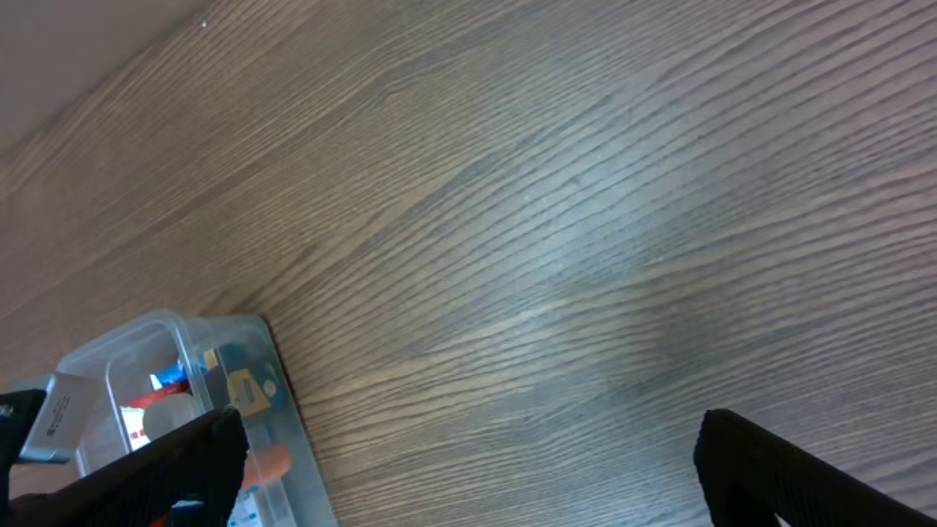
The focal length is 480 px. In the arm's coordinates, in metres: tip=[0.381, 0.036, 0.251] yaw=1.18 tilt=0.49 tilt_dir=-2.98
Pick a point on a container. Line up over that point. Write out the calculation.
Container: at (223, 349)
Where the gripper would land: (565, 304)
Offset right in the picture ≈ -0.252 m
Offset up in the picture ≈ -0.037 m
Picture right, in the arm's axes = (cos(yaw), sin(yaw)) = (cos(1.18), sin(1.18)) = (0.381, 0.925)
Picture up, in the arm's axes = (-sin(yaw), cos(yaw)) = (-0.925, 0.381)
Move = offset right * picture right + offset up * picture up = -0.252 * (0.381, 0.925) + (-0.037) * (-0.925, 0.381) = (-0.062, -0.247) m
Target = tip + move = (0.381, 0.036) + (-0.062, -0.247) = (0.319, -0.211) m
Distance to move = sqrt((-0.062)^2 + (-0.247)^2) = 0.255 m
Lined up before moving (within 0.02 m)? 0.255 >= 0.02, so no
